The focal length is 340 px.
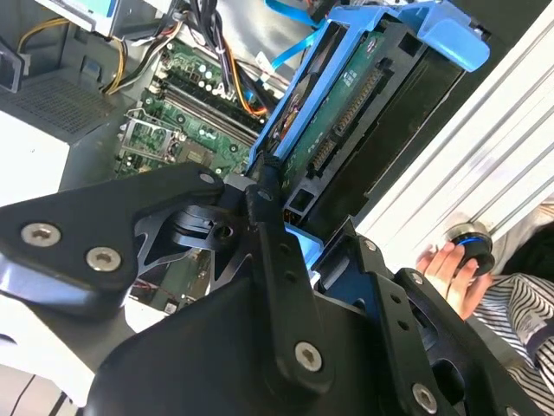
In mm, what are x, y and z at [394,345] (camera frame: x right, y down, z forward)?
(27, 32, 79)

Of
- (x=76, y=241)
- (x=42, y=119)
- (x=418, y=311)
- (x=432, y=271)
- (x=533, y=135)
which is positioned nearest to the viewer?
(x=76, y=241)

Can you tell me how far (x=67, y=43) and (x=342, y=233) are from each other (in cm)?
43.5

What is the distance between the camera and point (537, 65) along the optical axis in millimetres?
392

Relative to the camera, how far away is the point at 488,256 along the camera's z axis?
0.472 meters

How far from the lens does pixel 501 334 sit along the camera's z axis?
850mm

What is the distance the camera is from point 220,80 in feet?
1.326

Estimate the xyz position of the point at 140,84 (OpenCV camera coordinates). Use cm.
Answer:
(-16.7, -15.0, 42.2)

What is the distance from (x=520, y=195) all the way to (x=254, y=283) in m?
0.526

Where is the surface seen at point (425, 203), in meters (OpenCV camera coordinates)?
(0.216, -0.003, 0.493)

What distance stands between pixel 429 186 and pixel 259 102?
0.879 ft

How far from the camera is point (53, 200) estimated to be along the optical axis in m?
0.075

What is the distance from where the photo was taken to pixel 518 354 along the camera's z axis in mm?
819

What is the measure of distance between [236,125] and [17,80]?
0.717ft

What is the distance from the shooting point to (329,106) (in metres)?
0.135

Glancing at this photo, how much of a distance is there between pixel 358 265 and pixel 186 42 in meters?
0.371

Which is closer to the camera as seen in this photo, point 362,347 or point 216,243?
point 362,347

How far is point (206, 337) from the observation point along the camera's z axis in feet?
0.222

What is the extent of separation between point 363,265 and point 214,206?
5.3cm

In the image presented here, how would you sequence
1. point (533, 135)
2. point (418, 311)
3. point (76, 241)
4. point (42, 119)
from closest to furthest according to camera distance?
point (76, 241), point (418, 311), point (42, 119), point (533, 135)

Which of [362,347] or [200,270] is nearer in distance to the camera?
[362,347]

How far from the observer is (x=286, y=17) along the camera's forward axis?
15.15 inches

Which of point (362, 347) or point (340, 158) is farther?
point (340, 158)
